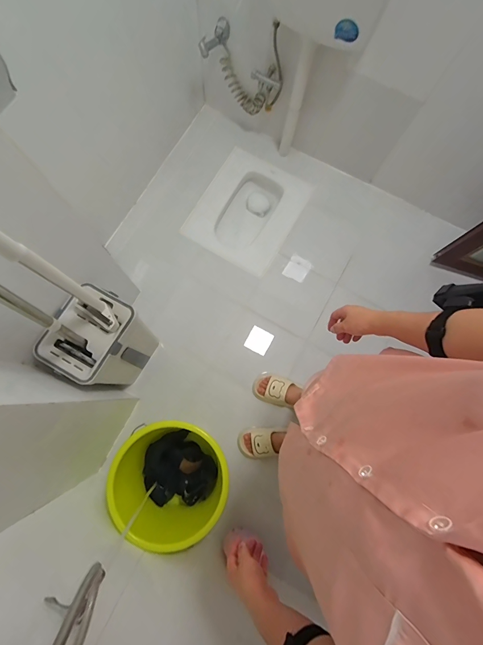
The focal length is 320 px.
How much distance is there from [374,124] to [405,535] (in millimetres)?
1407

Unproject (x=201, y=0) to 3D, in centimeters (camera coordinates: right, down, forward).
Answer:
(-13.9, -111.9, 110.8)

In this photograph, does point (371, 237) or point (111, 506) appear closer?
point (111, 506)

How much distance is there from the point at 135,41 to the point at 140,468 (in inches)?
64.02

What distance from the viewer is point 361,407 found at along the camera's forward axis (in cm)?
33.0

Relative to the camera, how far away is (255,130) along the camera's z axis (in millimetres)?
1433

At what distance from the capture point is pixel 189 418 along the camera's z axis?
120.3cm

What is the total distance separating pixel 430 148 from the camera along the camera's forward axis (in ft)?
4.713

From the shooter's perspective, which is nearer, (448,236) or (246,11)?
(246,11)

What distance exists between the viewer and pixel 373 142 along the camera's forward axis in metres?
1.304

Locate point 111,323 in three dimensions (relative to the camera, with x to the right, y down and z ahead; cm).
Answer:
(-33.2, 0.2, 81.1)

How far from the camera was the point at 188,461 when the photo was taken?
101.6cm

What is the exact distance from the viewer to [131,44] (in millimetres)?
1297

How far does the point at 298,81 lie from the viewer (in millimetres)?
1136

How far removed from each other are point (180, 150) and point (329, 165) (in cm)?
67.6

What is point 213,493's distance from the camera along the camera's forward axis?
3.342 feet

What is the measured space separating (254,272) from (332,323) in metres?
0.791

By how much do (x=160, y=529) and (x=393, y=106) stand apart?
157.8 cm

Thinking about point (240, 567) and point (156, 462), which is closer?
point (240, 567)

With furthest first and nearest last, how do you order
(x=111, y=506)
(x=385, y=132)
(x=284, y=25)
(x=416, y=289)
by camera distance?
(x=416, y=289) > (x=385, y=132) > (x=284, y=25) > (x=111, y=506)

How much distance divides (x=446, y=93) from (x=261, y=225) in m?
0.878

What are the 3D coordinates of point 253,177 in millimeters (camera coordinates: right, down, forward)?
(54, -655, 1441)

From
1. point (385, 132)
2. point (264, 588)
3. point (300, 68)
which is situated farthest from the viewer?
point (385, 132)
